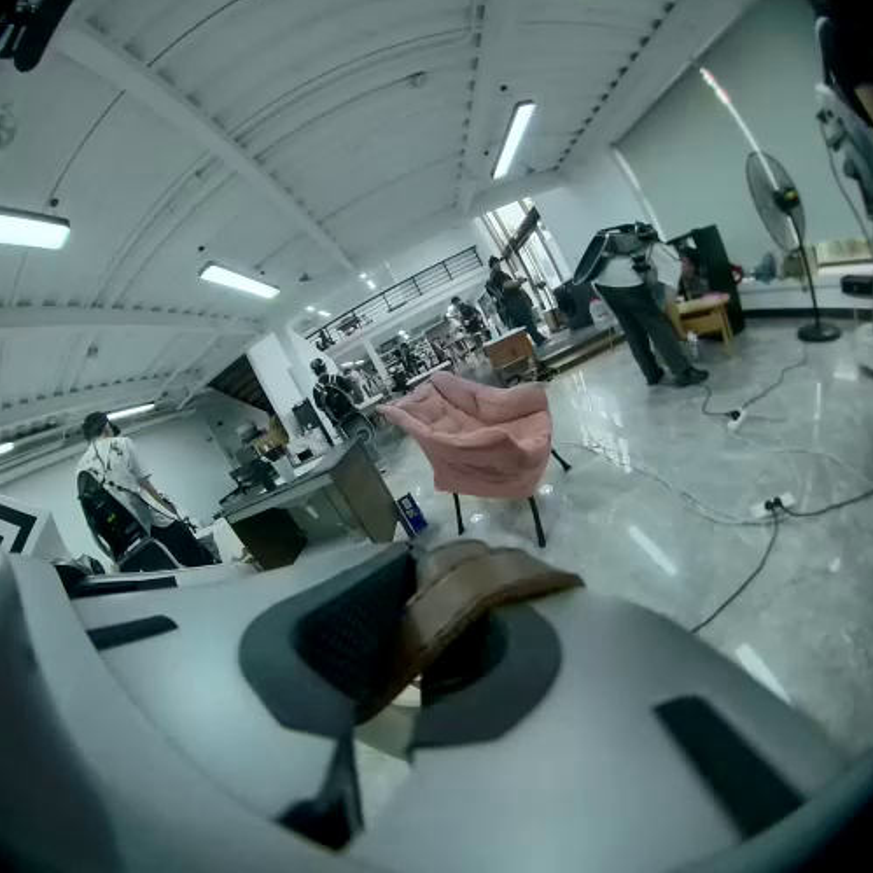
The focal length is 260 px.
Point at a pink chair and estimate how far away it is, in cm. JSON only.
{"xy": [485, 436], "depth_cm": 102.2}
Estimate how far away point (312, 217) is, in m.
2.26
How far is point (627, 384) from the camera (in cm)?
198.1
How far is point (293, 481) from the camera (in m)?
1.13
